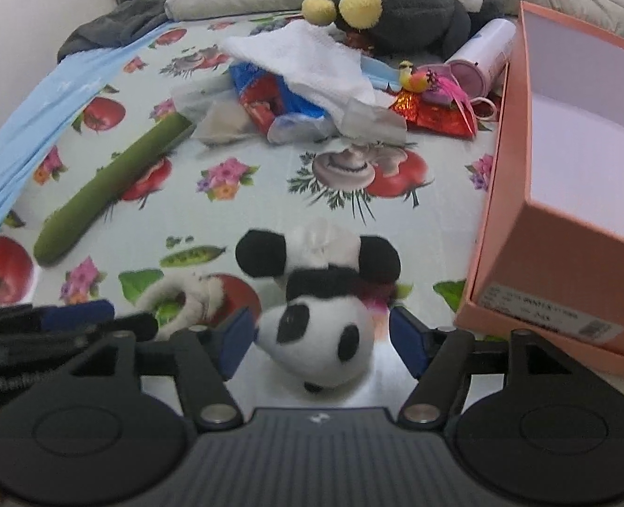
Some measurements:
Let me know the depth of the point at (x=142, y=204). A rough figure will do.
=> Around 31 centimetres
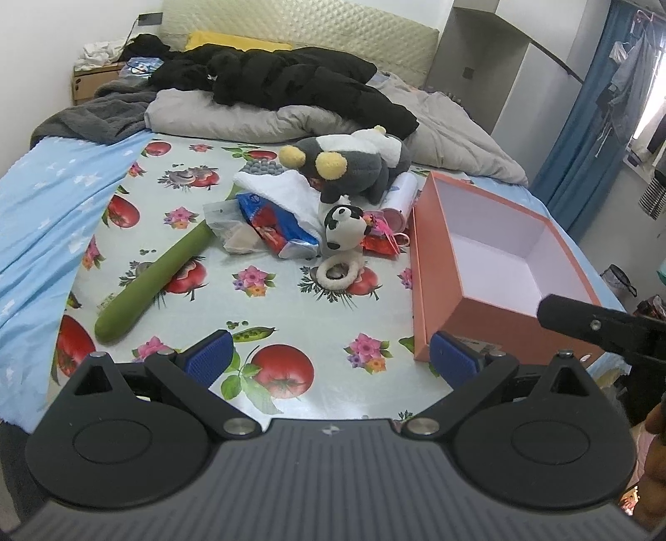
Let me know the depth of the point at (x=279, y=57). A rough figure will do.
=> Around 78 centimetres
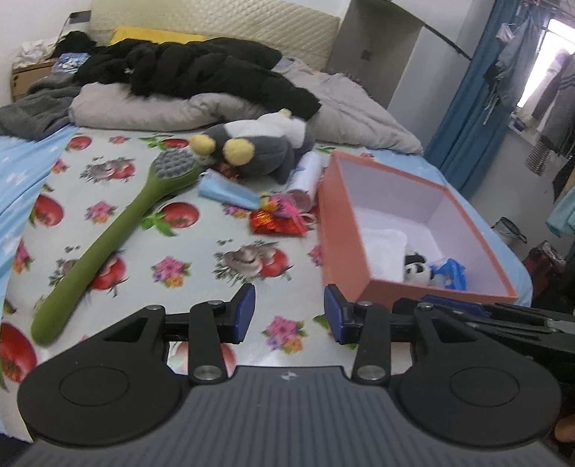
Let me know the depth of the point at (x=400, y=10). A rough figure will do.
=> Around 135 centimetres
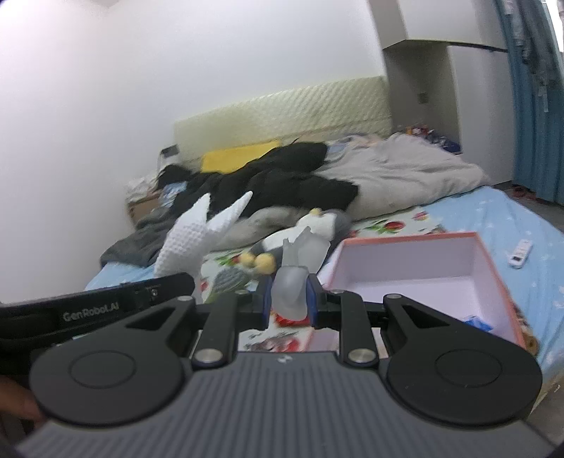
Let me know the depth of the point at (x=86, y=258). A rough figure will do.
=> Around 138 centimetres
